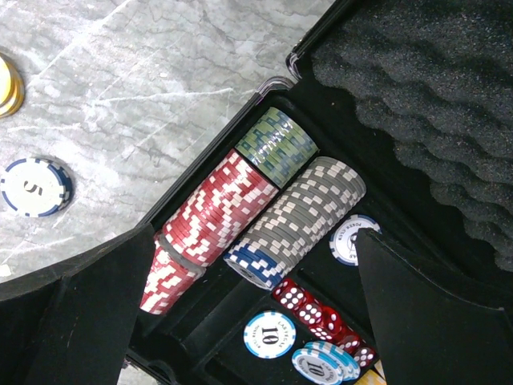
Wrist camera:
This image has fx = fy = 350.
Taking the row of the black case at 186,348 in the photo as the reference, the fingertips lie above it.
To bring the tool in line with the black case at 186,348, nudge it left.
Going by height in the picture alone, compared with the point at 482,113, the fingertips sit lower.
